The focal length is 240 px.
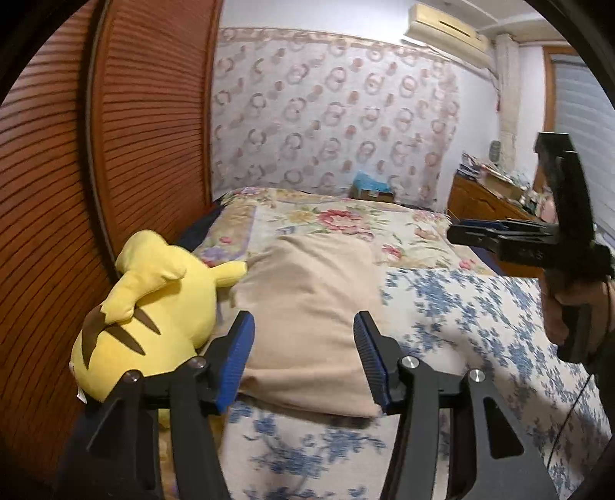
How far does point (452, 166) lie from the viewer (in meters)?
1.899

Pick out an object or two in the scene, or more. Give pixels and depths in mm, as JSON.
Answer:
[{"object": "slatted wooden door", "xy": [115, 153], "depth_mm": 410}, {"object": "blue-flowered blanket", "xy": [481, 327], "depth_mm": 244}, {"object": "cluttered wooden dresser", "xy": [488, 195], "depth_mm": 1466}, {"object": "rose-patterned spread", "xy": [346, 219], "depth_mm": 1196}, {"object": "yellow plush toy", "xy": [154, 308], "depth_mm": 352}, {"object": "folded beige garment", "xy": [308, 308], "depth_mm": 210}]

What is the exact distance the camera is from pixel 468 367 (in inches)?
7.65

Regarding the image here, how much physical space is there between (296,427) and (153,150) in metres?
0.798

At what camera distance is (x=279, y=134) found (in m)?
1.782

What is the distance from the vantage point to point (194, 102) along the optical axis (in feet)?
2.510

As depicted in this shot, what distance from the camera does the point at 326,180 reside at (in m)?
2.006

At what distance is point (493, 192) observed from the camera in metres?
1.410

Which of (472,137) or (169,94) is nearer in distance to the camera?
(169,94)

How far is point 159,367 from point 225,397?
0.321 meters

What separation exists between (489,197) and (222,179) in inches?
91.42

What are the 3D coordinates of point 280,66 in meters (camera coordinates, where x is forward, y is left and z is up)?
(1.462, 0.199, 1.537)

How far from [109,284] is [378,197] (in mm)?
1846

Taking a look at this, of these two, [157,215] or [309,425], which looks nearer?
[309,425]

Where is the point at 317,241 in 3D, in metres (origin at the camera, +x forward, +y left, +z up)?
(0.311, -0.016, 0.019)

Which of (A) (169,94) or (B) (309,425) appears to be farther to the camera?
(A) (169,94)

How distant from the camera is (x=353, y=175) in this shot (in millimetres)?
1981

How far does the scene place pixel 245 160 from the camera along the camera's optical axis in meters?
1.891
